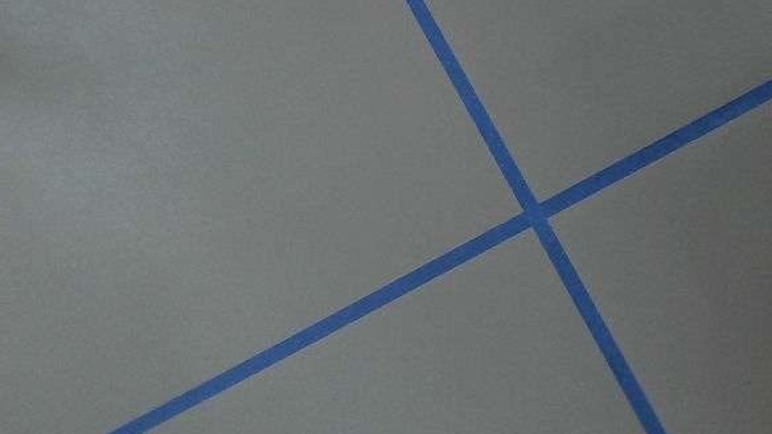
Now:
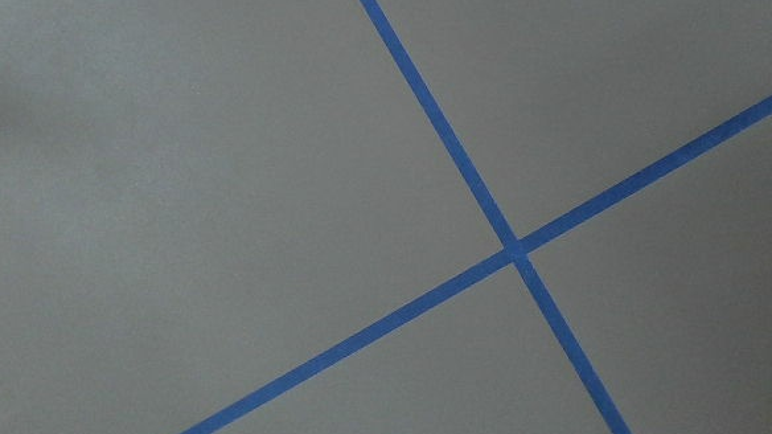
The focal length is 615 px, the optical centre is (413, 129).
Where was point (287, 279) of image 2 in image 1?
[291, 240]
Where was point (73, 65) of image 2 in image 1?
[64, 8]
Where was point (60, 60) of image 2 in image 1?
[50, 2]
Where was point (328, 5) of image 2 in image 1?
out of view
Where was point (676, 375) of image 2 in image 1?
[701, 348]
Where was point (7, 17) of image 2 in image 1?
out of view
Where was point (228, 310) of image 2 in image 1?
[227, 270]
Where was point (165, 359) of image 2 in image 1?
[161, 320]
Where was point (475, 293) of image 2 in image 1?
[491, 258]
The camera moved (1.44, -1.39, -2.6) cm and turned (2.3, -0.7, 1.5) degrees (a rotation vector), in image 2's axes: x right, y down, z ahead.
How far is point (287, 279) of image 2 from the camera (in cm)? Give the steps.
Same point in image 1: (291, 240)
Lens distortion: small
Corrected for the turn = (291, 240) rotated by (-2.3, 0.7, -1.5) degrees = (301, 268)
Shift in x = 301 - 287 = 14 px
Pixels from centre = 301 - 413 = -112 px
Depth = (focal length * move right - pixels from centre * move ahead) / shift = (615 * 1.44 - (-112) * (-2.6)) / 14 = (885.6 - 291.2) / 14 = 594.4 / 14 = 42.5 cm
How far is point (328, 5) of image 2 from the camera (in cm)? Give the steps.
Same point in image 1: out of view, so can't triangulate
Depth ~ 44.2 cm
